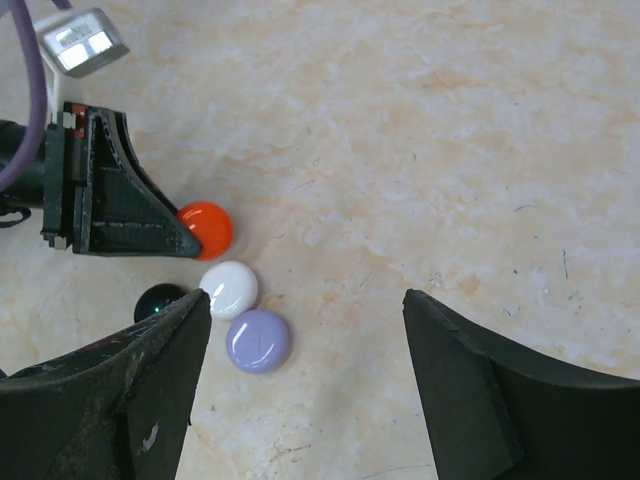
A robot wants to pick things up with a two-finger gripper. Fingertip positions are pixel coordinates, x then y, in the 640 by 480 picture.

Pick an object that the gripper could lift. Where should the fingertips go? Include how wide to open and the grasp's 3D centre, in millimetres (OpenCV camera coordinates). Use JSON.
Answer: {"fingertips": [[211, 356], [278, 294]], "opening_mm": 72, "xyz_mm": [-61, 67, 320]}

